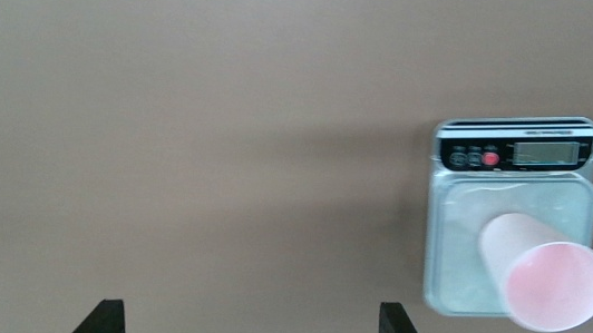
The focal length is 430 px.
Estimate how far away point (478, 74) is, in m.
0.399
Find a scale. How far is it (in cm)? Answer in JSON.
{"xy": [496, 166], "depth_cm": 39.7}
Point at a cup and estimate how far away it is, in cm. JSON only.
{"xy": [551, 280], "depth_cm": 31.9}
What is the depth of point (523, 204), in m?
0.391
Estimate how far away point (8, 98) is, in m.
0.446
